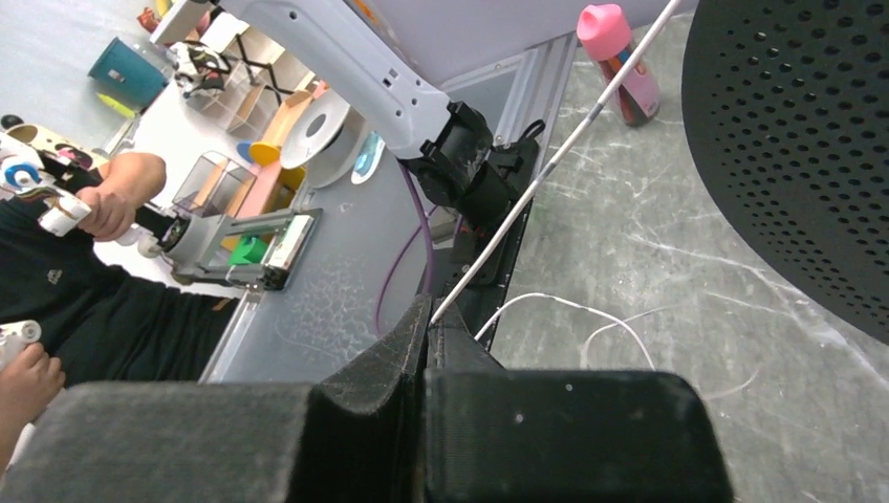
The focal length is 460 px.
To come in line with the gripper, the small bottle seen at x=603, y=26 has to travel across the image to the left.
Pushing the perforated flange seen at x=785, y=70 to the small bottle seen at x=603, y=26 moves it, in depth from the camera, farther
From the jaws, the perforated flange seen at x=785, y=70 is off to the right as seen in the photo.
